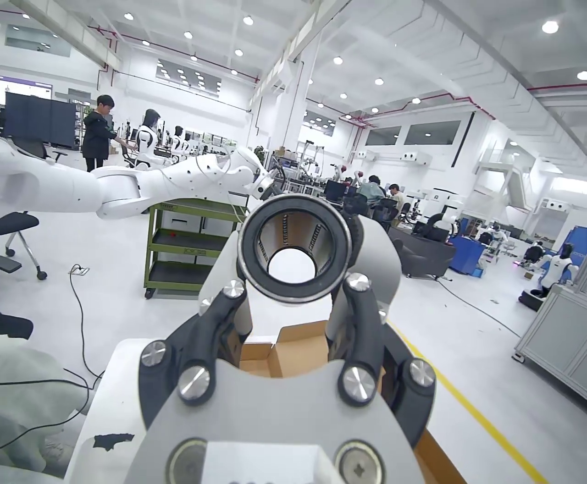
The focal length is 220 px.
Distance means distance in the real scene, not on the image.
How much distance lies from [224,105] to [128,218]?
214.25 inches

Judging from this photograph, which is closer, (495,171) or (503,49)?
(503,49)

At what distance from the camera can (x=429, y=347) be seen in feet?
6.321

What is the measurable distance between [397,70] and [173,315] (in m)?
5.944

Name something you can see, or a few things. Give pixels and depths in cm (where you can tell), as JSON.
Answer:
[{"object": "bearing", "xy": [293, 250]}, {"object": "green cart", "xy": [183, 248], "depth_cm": 164.9}]

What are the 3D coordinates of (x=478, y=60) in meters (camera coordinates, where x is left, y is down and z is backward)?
(-2.950, -2.629, -3.004)

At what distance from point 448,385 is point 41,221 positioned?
424.5 centimetres

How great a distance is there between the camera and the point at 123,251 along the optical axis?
7.223 ft

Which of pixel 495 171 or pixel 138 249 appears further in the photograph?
pixel 495 171

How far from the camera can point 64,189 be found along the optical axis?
38.5 cm

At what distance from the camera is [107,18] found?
495.1cm

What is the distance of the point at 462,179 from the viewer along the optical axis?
17.059ft

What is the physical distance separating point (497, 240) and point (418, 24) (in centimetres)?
489.8

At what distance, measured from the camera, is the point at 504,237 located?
482.9 centimetres

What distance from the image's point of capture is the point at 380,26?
3146 millimetres

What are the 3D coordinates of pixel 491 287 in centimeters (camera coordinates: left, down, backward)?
(-405.9, 107.4, -404.1)

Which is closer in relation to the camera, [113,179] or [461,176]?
[113,179]

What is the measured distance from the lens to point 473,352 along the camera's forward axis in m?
2.004
